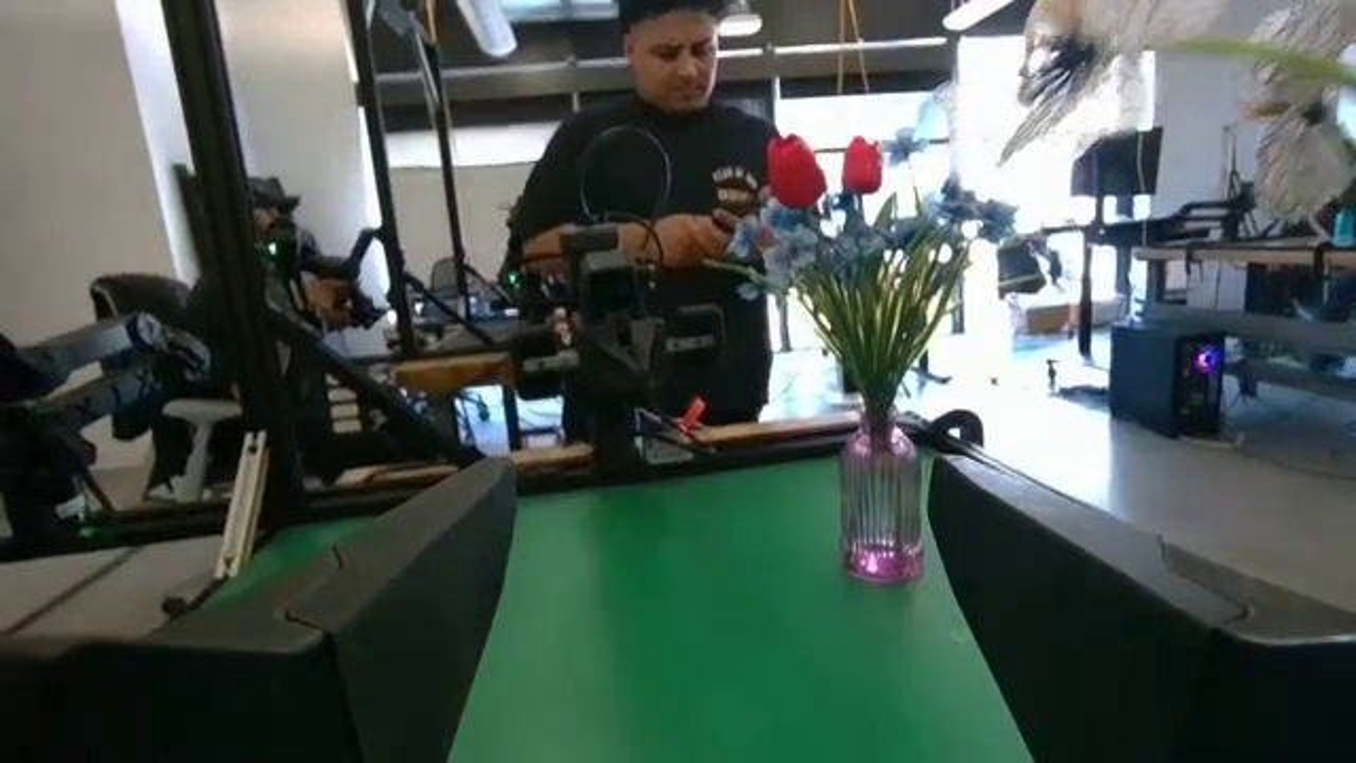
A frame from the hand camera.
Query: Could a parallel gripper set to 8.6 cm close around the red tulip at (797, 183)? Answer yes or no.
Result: yes
